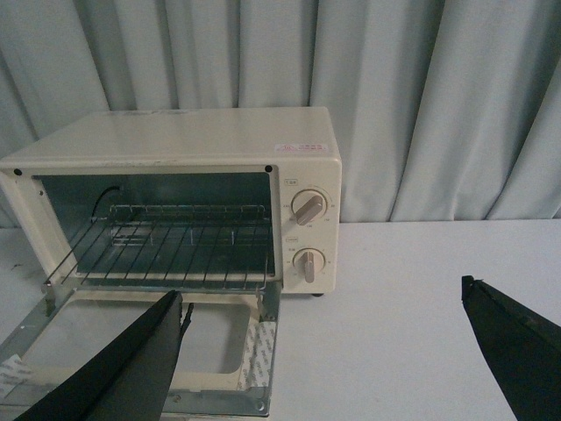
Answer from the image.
How much lateral travel brings the tool tip in line with the oven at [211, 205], in inches? Use signs: + is left. Answer: +4.4
how far ahead along the gripper direction is the oven
In inches, please. Answer: 14.8
